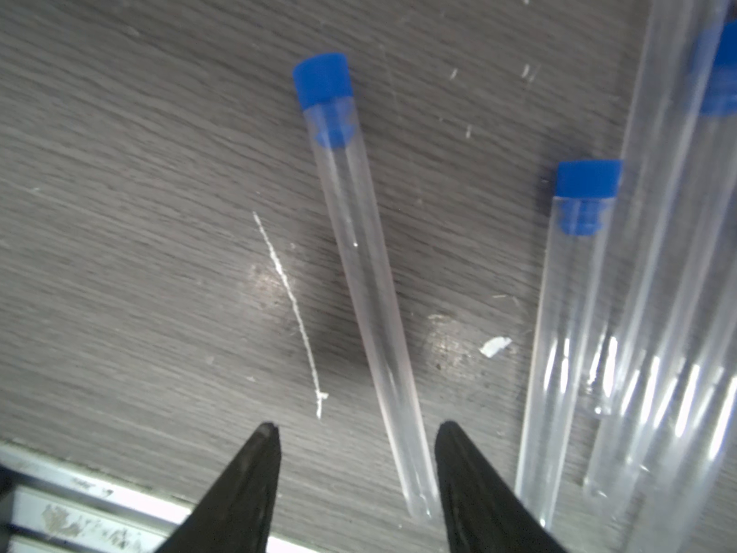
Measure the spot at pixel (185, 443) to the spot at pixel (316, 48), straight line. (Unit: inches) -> 5.8
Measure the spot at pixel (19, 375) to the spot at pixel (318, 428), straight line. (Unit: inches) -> 4.7
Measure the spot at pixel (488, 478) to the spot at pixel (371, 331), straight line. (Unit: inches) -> 2.1
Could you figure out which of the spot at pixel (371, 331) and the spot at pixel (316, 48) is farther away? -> spot at pixel (371, 331)
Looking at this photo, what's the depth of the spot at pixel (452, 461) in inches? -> 3.3
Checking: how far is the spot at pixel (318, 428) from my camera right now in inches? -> 5.0
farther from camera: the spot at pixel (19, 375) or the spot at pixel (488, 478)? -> spot at pixel (19, 375)
